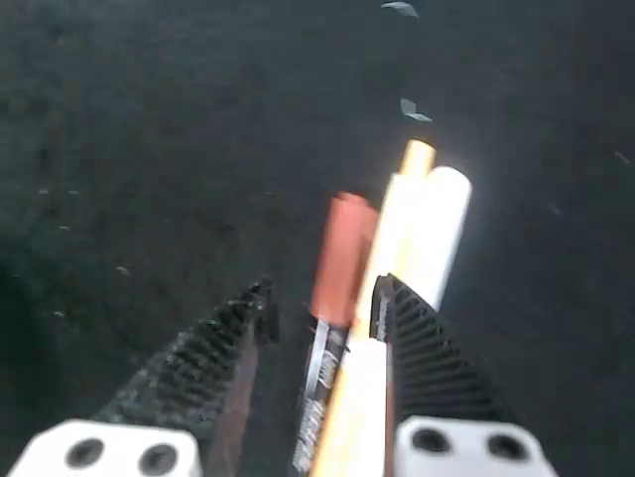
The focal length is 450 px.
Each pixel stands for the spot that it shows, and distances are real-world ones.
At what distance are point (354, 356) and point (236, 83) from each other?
9.6cm

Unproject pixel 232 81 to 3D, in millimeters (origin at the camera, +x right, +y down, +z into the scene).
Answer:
(-26, -49, 148)

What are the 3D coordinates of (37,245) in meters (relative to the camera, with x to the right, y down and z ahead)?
(-0.092, 0.005, 0.152)

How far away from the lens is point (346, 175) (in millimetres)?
151

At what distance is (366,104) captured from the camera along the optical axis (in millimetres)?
149

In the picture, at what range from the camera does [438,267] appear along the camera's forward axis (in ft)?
0.478

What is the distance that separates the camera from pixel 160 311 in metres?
0.155

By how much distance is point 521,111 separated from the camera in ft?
0.488

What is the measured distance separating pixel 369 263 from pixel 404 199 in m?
0.024

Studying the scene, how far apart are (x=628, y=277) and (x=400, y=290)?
90mm

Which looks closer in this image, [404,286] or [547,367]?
[404,286]

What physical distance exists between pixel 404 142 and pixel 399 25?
3.7 cm

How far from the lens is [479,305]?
0.511 ft

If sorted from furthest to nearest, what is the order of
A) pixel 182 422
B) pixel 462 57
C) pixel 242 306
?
pixel 462 57 → pixel 242 306 → pixel 182 422

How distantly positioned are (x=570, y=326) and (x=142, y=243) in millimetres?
149

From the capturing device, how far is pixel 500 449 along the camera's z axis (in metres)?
0.076

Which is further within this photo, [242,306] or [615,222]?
[615,222]

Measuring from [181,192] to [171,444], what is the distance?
0.092 m

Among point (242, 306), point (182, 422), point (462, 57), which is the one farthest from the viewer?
point (462, 57)

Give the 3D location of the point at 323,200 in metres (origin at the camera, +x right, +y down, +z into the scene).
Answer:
(0.004, -0.011, 0.152)

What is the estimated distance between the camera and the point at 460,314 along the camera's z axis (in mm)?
156

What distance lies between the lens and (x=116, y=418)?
0.082m

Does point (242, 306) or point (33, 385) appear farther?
point (33, 385)
